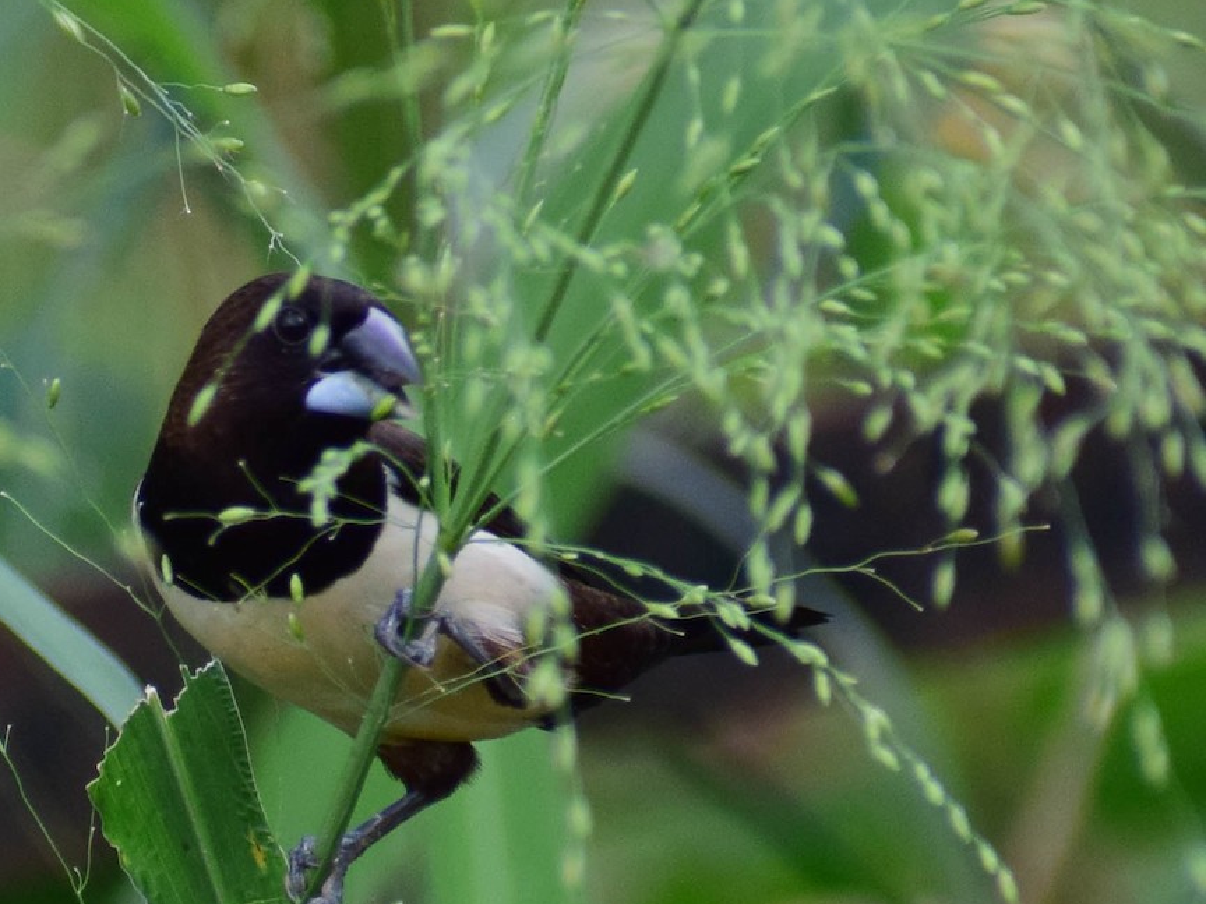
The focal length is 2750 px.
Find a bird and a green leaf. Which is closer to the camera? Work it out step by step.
Bird: at (353, 547), depth ≈ 37.1 cm
Green leaf: at (196, 834), depth ≈ 29.9 cm
Depths: 29.9 < 37.1
Closer: green leaf
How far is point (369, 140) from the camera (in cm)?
49.4
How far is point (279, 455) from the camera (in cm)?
37.4
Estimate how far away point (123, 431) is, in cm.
55.3
